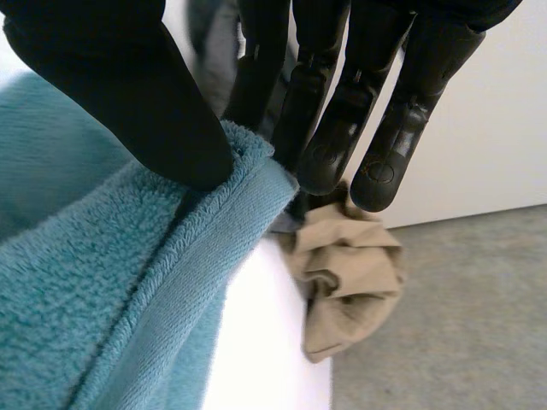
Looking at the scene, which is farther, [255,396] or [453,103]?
[453,103]

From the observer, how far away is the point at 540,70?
53.0 centimetres

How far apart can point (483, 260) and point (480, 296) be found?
3.23 inches

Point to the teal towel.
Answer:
[103,291]

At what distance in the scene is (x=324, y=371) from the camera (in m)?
0.60

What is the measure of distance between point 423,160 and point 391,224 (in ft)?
0.61

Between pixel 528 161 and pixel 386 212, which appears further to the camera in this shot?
pixel 386 212

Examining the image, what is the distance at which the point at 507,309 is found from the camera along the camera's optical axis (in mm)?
591

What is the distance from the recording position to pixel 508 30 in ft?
1.64

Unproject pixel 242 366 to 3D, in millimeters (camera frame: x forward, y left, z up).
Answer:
(345, 29, -170)

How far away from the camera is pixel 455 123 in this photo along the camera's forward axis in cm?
60.8

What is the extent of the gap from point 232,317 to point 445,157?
20.95 inches

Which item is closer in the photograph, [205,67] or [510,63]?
[205,67]

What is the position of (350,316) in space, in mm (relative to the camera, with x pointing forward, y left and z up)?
(554, -133, -189)

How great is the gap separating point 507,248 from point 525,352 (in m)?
0.21

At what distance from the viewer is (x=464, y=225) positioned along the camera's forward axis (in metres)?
0.74

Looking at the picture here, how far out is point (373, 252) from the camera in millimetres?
523

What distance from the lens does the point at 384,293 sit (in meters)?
0.54
